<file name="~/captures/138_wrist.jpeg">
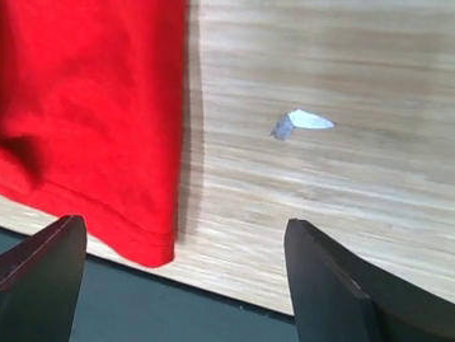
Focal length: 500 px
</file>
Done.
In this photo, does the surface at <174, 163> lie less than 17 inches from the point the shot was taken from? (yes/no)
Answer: yes
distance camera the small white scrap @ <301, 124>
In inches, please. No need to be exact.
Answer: 8 inches
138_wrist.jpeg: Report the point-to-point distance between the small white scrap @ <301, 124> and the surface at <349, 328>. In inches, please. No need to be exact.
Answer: 4 inches
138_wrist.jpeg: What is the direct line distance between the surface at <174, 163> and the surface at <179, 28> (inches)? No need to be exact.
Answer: 2 inches
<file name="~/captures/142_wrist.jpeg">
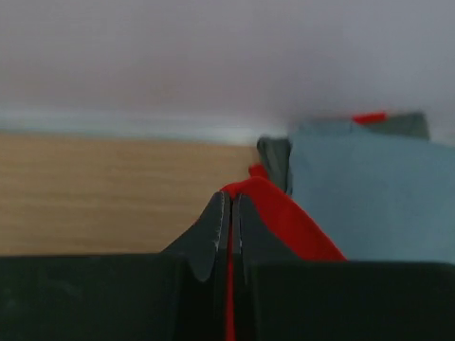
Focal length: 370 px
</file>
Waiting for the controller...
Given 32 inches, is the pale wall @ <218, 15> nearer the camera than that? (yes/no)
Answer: yes
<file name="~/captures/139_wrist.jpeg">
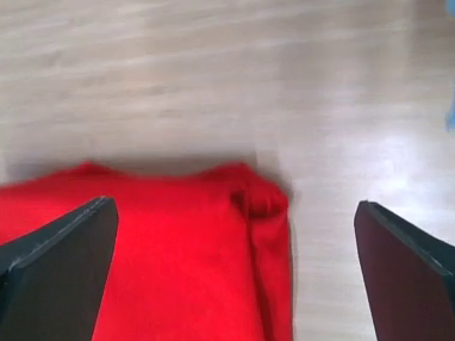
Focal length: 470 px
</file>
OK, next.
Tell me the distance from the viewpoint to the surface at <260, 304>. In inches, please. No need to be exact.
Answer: 13 inches
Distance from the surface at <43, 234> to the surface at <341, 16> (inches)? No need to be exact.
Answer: 8 inches
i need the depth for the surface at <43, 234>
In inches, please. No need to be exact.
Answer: 4 inches
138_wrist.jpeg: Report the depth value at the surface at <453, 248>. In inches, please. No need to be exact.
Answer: 7 inches
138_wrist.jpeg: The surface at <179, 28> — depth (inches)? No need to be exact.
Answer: 8 inches
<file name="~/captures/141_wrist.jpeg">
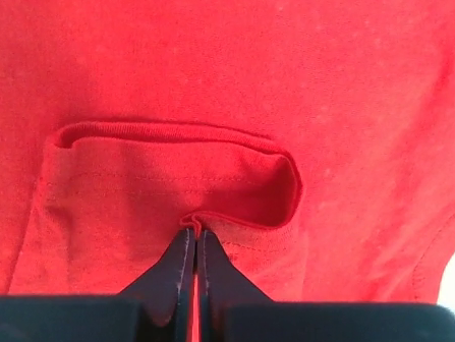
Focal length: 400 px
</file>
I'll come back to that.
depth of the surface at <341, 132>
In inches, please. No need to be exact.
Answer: 6 inches
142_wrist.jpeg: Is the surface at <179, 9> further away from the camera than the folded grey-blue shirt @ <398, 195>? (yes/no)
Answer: no
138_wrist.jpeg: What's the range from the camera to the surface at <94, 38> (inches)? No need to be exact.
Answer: 8 inches
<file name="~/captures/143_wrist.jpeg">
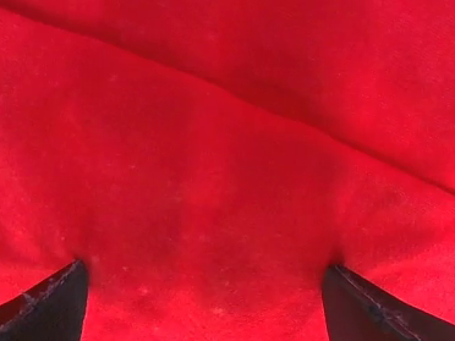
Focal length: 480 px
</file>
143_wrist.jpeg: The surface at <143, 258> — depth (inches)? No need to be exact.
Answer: 6 inches
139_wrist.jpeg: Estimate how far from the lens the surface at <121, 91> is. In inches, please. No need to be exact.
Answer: 13 inches
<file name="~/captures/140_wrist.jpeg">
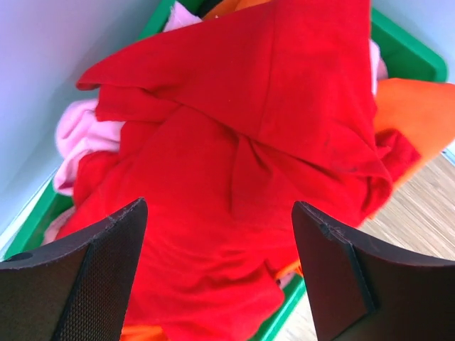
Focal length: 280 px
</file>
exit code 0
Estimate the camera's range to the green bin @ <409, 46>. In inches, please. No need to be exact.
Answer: 10 inches
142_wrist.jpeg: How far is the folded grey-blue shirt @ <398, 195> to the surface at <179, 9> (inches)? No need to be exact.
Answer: 13 inches
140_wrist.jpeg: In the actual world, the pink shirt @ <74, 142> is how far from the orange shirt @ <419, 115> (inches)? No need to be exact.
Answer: 11 inches
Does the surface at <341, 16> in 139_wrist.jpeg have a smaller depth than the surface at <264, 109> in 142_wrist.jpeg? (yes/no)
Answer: yes
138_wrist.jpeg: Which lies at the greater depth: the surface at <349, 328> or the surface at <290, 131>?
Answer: the surface at <290, 131>
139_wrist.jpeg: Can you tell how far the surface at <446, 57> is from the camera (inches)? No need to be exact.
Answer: 10 inches
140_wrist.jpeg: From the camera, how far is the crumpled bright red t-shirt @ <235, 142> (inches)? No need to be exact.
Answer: 8 inches
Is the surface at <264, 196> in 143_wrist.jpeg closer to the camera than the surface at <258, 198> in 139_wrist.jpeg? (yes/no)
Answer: yes
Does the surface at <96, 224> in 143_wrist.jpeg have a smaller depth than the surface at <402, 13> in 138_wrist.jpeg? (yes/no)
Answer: yes
